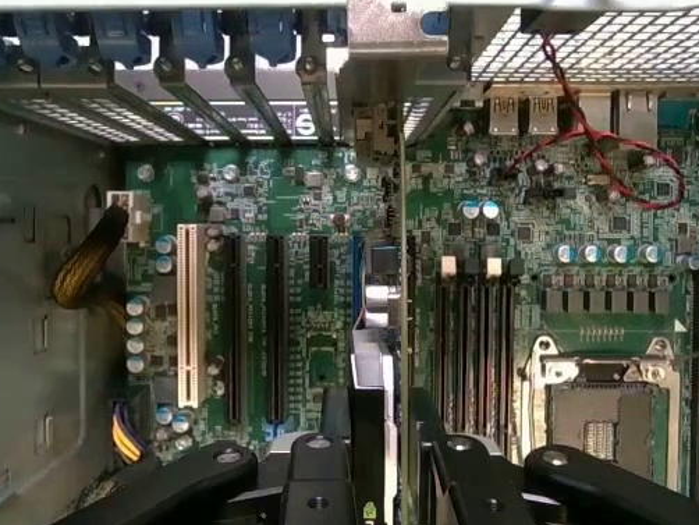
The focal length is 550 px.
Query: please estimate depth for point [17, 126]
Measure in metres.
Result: 0.187
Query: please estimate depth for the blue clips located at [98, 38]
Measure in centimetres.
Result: 14.0
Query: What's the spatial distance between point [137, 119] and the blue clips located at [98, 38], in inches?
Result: 2.5
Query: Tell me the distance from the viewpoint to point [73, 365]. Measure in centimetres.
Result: 23.0
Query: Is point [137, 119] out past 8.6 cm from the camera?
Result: yes
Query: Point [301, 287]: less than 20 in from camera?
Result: yes
